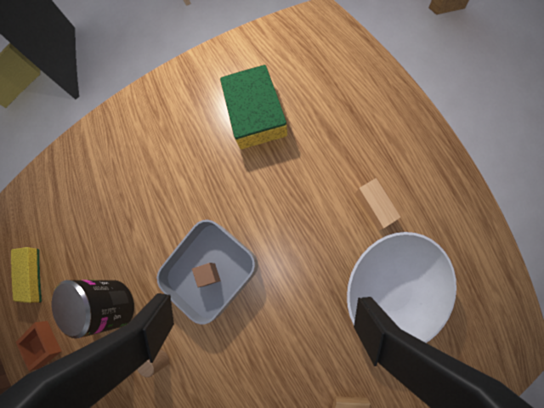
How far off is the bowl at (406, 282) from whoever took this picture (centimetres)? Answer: 33.4 centimetres, roughly.
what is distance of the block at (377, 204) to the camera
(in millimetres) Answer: It's about 341 millimetres away.
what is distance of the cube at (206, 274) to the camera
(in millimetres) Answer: Roughly 337 millimetres.
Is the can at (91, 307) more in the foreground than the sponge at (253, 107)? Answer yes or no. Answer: yes
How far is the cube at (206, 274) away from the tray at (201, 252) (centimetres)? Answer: I get 4.2 centimetres.
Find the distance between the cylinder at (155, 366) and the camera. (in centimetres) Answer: About 29.8 centimetres from the camera.
